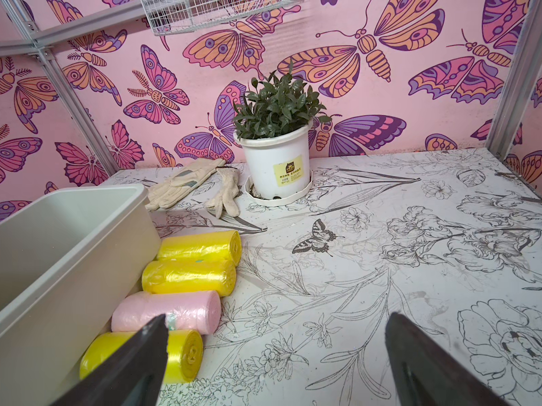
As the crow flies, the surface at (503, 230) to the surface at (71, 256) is 22.7in.
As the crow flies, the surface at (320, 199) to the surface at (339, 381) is 12.1in.
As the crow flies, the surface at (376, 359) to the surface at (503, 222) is 11.8in.
